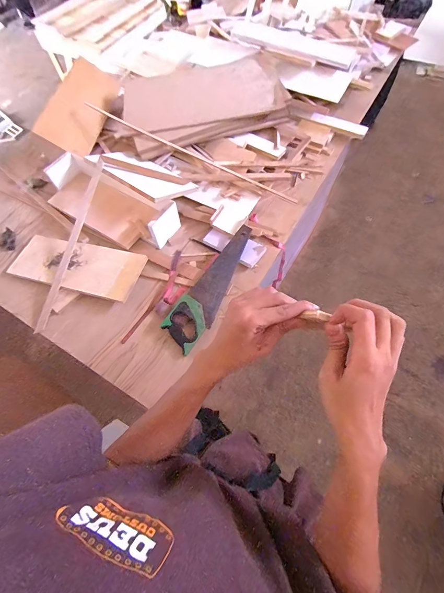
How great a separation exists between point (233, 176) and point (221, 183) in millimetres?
48

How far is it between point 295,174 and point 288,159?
6.2cm

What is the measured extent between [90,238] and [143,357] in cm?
43.9

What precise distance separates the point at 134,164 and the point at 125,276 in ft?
1.49

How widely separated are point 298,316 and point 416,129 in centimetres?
235.3

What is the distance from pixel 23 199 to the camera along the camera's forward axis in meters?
1.04

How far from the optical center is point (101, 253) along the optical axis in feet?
3.11

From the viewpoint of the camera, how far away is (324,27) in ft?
4.54

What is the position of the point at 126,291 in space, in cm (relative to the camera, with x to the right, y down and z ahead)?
(-29.1, -1.7, 88.5)

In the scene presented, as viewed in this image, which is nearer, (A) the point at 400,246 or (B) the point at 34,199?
(B) the point at 34,199

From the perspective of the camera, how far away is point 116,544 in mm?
228

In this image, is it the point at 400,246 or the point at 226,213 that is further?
the point at 400,246

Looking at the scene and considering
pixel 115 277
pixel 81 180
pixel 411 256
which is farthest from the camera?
pixel 411 256

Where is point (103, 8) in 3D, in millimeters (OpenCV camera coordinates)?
(-756, -1837, 1862)

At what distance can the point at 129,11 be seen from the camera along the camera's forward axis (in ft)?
5.86

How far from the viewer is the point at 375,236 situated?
1785 millimetres

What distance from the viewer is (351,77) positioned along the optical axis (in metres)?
1.14

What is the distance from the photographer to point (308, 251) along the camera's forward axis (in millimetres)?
1779

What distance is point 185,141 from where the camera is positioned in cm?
107.6

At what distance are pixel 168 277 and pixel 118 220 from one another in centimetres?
25.7

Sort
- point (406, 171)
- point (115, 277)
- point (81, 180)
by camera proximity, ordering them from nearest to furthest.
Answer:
point (115, 277), point (81, 180), point (406, 171)

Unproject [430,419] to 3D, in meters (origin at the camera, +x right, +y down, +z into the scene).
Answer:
(0.918, 0.541, 1.281)
